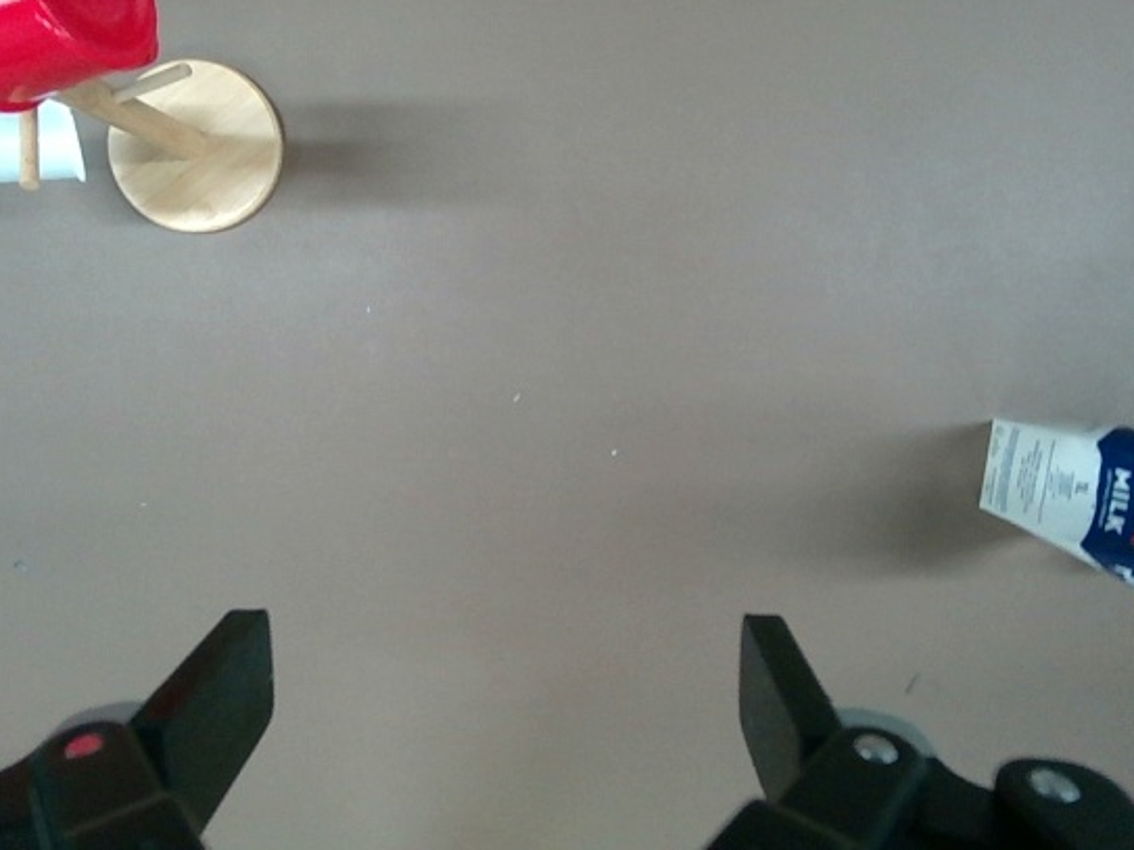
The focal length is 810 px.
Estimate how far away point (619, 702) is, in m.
0.634
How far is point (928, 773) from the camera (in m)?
0.103
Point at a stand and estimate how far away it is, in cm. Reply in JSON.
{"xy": [195, 149], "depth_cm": 58.2}
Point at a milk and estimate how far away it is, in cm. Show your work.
Pixel: (1103, 514)
Opposite edges: (1095, 567), (1119, 429)
Span in pixels = sqrt((1119 - 1095)**2 + (567 - 429)**2) = 140 px
Actual span ~ 8.9 cm
Distance from the camera = focal length * actual span / span in pixels = 810 * 8.9 / 140 = 51.5 cm
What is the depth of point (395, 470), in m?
0.619
